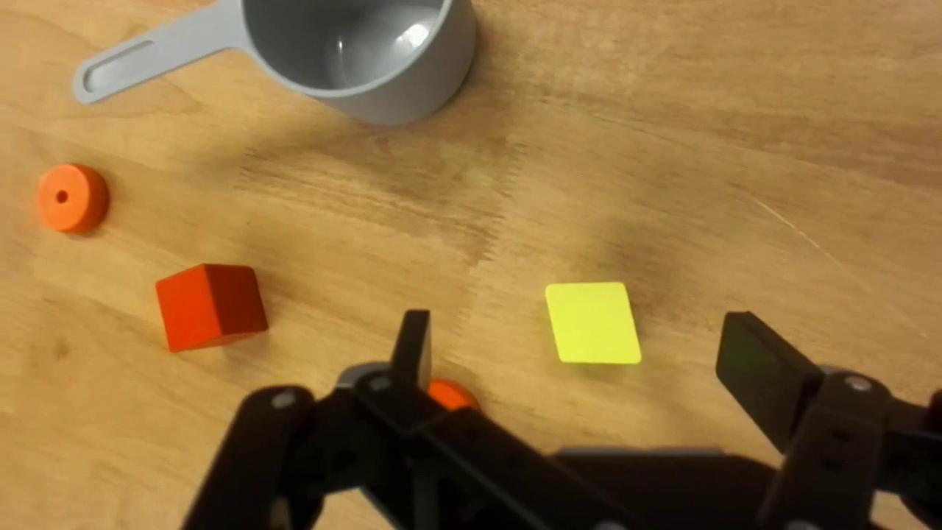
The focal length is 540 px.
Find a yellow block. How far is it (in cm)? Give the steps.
Position in the image: (590, 308)
Endpoints: (552, 325), (634, 322)
Span in pixels = √((634 - 552)² + (325 - 322)²) = 82 px
Physical span ≈ 2.8 cm
Distance = focal length × physical span / span in pixels = 540 × 2.8 / 82 = 18.4 cm
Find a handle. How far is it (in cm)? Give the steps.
Position in the image: (207, 32)
Endpoints: (150, 31), (166, 72)
Span in pixels = √((166 - 150)² + (72 - 31)²) = 44 px
Physical span ≈ 1.8 cm
Distance = focal length × physical span / span in pixels = 540 × 1.8 / 44 = 22.1 cm
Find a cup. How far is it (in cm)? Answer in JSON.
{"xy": [374, 56], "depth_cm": 25.1}
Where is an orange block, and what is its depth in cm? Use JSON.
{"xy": [207, 297], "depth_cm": 22.9}
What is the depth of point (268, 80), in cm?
26.5
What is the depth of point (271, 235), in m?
0.261
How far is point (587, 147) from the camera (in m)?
0.226
